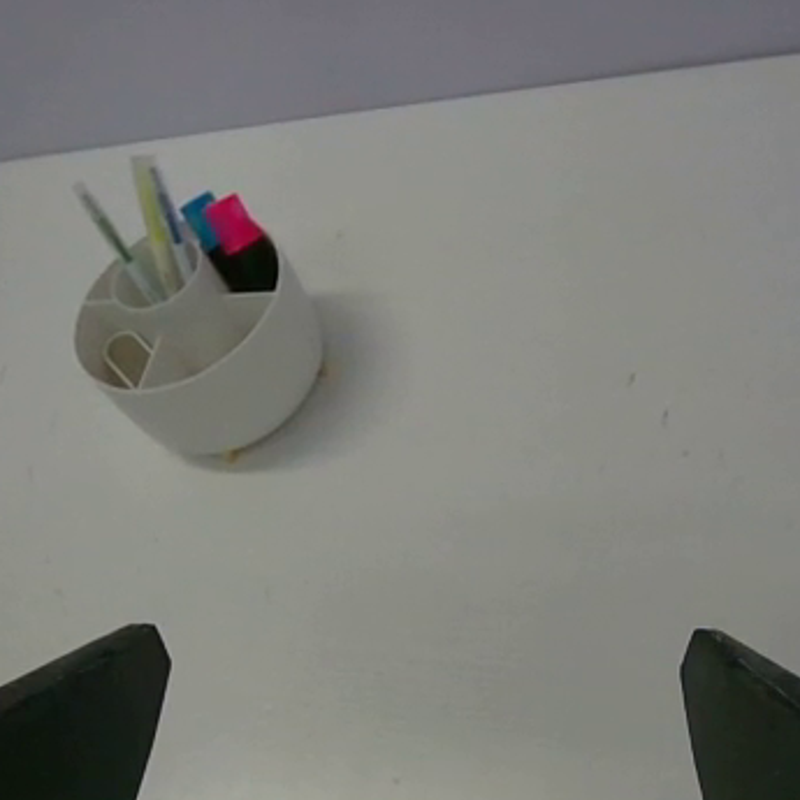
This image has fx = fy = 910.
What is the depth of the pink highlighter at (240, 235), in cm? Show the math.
Actual size ≈ 6.0 cm
Edges: (231, 195), (253, 289)
Size in pixels = √((253 − 231)² + (289 − 195)²) = 97 px
Distance = focal length × actual size / size in pixels = 910 × 6.0 / 97 = 56.3 cm
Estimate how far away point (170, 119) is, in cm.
80.7
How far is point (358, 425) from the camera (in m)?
0.614
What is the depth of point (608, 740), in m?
0.473
